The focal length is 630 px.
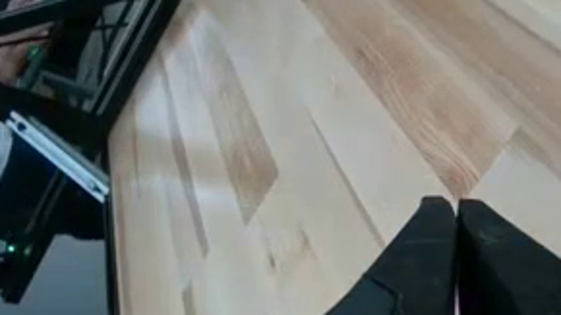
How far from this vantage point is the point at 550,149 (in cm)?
23.1

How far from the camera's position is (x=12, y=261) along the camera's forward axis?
35.75 inches

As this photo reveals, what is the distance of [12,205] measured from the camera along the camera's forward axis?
0.92m

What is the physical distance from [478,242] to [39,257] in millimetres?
903

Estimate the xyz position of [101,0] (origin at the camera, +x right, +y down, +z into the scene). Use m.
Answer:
(-0.194, -0.175, 0.734)

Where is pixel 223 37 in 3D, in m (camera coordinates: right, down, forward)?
(-0.050, -0.111, 0.593)

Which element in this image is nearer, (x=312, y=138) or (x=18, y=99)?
(x=312, y=138)

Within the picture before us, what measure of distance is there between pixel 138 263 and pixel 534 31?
427 mm

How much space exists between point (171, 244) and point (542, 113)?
1.185 ft

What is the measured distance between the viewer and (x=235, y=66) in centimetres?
54.2

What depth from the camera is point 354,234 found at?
32.5 cm

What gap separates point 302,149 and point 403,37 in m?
0.10

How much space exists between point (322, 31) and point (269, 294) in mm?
176

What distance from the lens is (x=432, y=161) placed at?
289 mm

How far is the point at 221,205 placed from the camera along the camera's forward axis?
47.8cm

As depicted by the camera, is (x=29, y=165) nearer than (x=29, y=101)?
No

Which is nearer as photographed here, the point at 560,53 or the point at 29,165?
the point at 560,53

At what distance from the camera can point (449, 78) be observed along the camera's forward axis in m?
0.30

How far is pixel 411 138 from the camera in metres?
0.31

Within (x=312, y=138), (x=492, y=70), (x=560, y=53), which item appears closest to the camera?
(x=560, y=53)

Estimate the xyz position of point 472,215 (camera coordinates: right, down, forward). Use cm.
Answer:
(3.0, 0.9, 9.4)

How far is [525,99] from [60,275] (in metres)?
0.67

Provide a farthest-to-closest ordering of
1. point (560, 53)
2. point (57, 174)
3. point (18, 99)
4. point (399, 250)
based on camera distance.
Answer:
point (57, 174) > point (18, 99) > point (560, 53) > point (399, 250)
